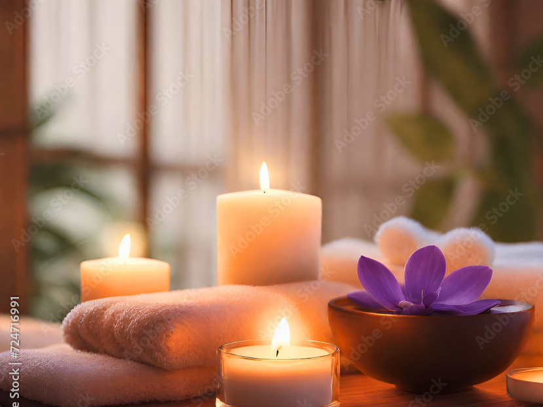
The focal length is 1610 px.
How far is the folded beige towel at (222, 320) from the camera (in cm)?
96.8
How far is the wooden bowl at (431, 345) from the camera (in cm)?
92.9
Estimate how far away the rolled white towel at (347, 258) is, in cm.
111.6
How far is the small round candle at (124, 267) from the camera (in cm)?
104.9
